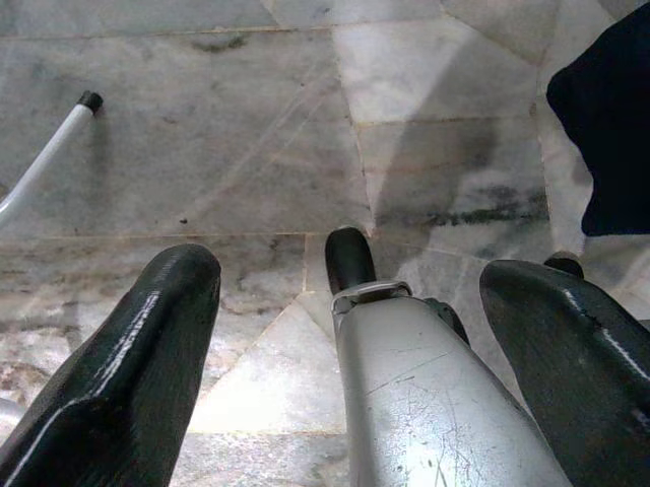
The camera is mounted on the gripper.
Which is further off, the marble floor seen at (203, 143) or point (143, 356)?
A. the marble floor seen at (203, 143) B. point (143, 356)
A
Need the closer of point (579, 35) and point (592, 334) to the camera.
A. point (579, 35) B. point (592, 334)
B
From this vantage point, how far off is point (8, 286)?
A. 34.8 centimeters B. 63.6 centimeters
B
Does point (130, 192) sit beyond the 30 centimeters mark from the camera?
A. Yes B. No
A
